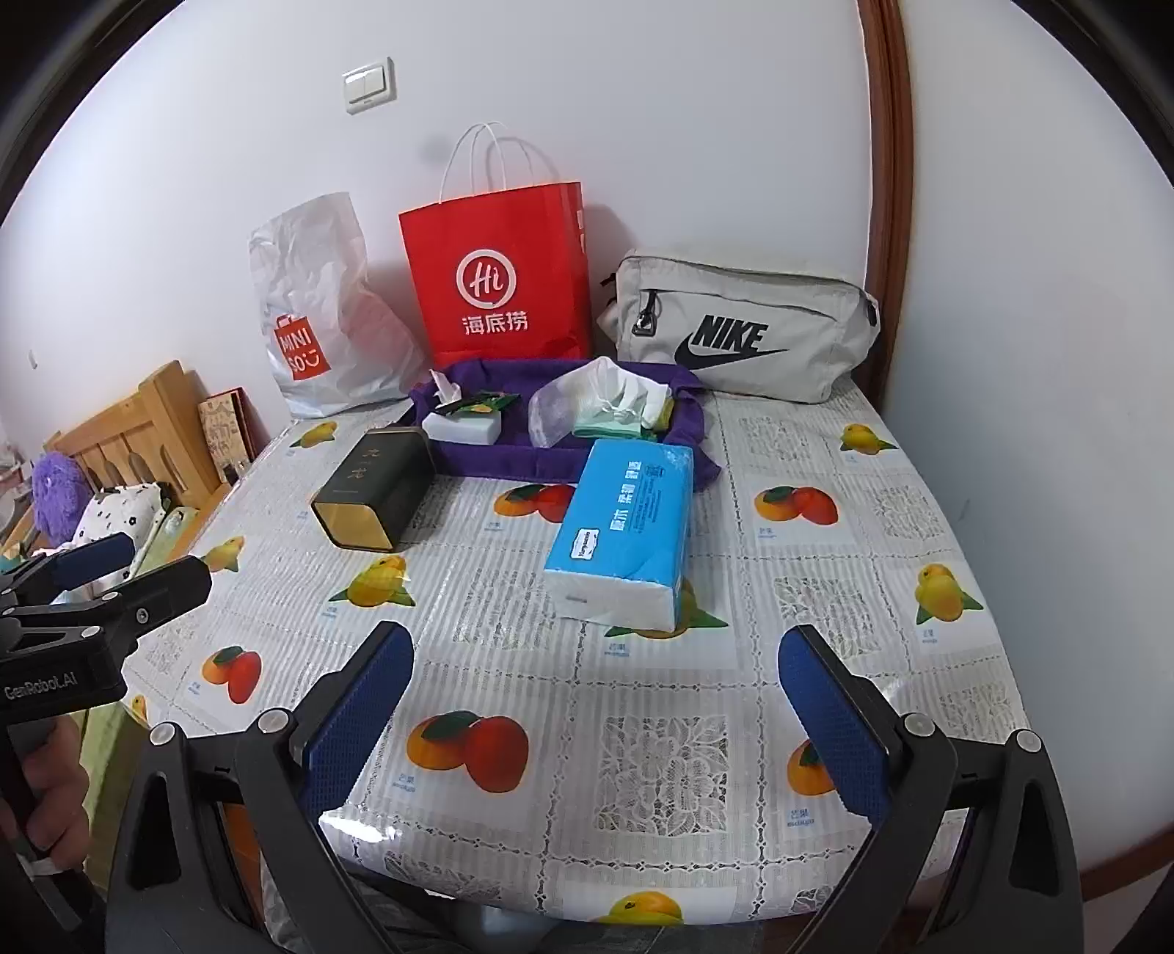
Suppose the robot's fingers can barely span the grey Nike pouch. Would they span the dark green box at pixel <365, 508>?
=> yes
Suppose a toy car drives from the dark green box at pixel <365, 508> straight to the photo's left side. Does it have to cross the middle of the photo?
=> no
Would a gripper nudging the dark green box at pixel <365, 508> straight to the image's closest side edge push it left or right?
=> left
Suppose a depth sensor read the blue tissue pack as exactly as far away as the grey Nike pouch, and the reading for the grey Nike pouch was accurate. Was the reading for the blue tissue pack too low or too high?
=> too high
